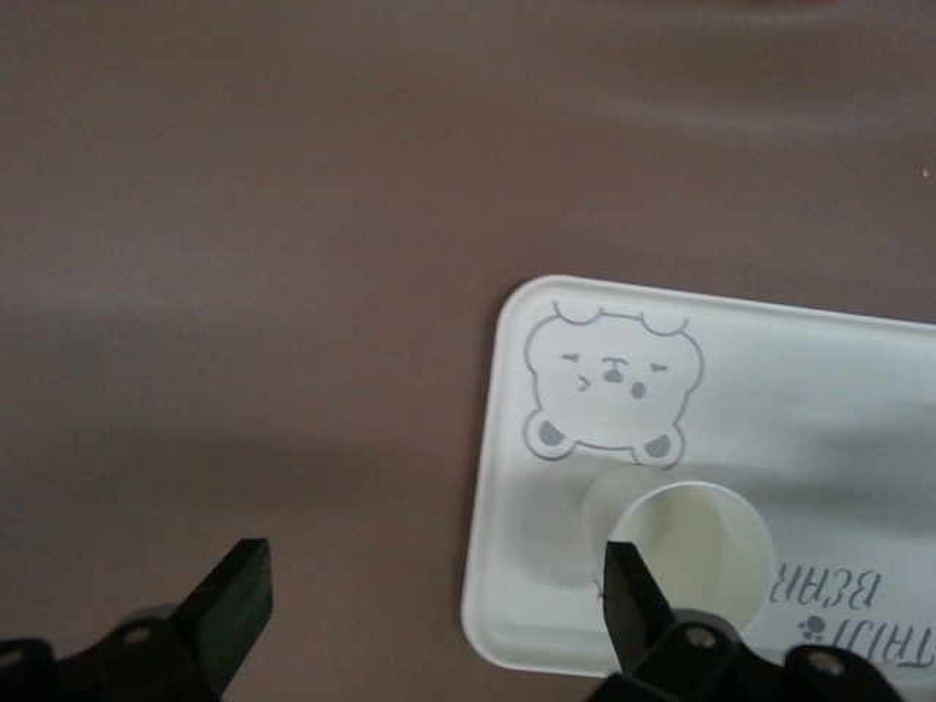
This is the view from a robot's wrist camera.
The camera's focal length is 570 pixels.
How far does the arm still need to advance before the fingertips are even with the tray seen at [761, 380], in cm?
16.4

